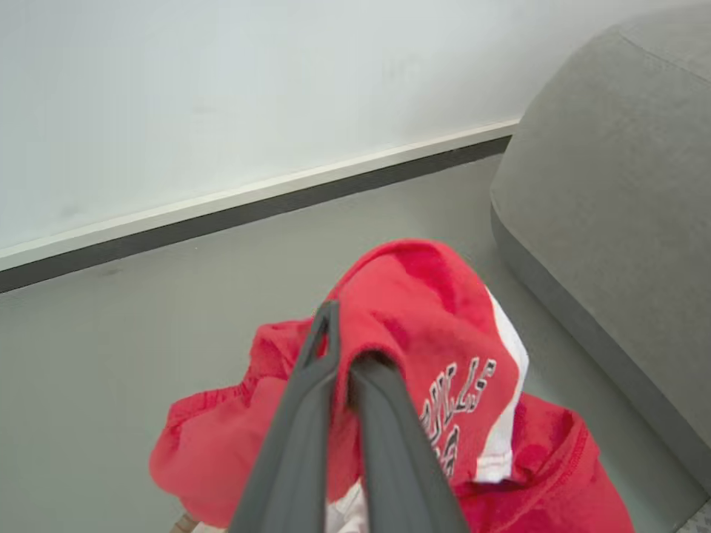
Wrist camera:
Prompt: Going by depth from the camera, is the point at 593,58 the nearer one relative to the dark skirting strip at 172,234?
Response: Yes.

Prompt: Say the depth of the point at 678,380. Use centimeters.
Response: Around 33.4 cm.

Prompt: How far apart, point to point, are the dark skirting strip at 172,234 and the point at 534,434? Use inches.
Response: Around 21.6 in.

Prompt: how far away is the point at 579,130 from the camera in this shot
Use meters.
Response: Around 0.363 m.

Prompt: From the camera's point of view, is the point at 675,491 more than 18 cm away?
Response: Yes.

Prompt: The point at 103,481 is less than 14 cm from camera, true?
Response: No.

